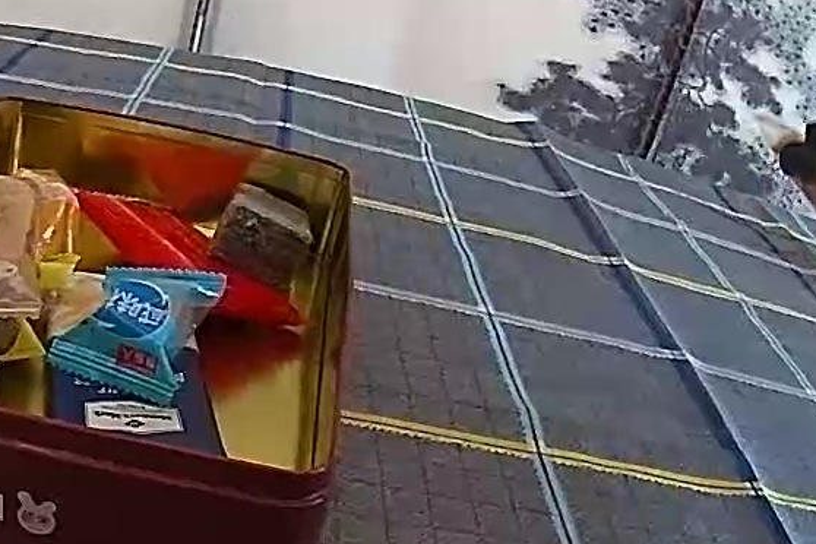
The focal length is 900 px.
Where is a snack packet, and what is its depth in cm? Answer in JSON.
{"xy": [127, 344], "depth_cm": 28.1}
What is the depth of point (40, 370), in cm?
28.8
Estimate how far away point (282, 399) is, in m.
0.33
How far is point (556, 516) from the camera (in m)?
0.31
